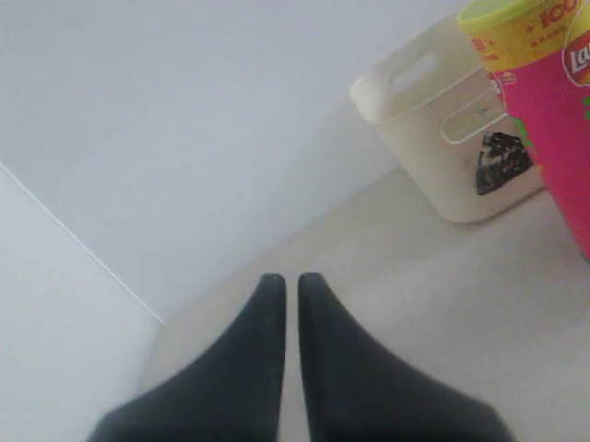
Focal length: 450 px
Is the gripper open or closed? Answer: It appears nearly closed.
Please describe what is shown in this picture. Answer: A dark gripper points over a pale surface, with a cream-coloured container and a pink canister with a yellow lid at the upper right and a plain pale wall behind.
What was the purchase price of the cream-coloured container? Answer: The photo does not show its price.
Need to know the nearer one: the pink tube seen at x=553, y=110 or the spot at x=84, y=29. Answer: pink tube seen at x=553, y=110
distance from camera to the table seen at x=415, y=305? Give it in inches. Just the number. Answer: 16.9
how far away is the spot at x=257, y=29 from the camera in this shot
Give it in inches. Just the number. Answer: 24.4
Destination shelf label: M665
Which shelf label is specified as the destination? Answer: M665
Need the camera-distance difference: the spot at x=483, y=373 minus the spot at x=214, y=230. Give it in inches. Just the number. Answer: -17.4
